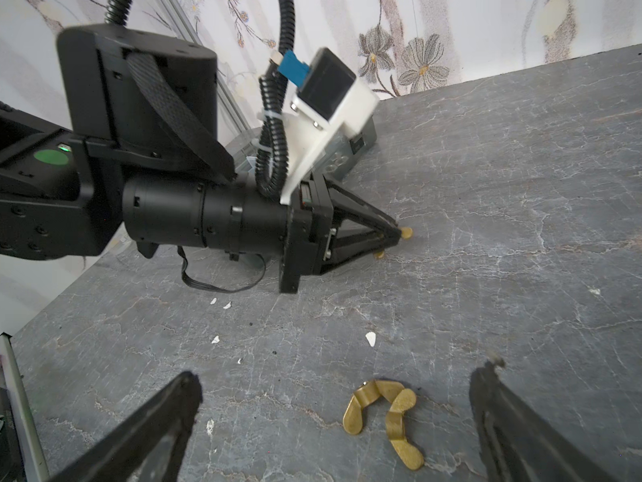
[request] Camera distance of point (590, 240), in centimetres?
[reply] Approximately 21.2 centimetres.
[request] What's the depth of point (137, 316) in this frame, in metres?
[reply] It's about 0.412 metres away.
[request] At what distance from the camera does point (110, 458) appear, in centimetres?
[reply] Roughly 7.0 centimetres.
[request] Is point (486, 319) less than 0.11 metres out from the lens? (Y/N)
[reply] N.
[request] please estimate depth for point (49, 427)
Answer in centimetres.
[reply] 33.2 centimetres.
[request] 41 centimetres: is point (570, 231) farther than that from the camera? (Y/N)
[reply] N.
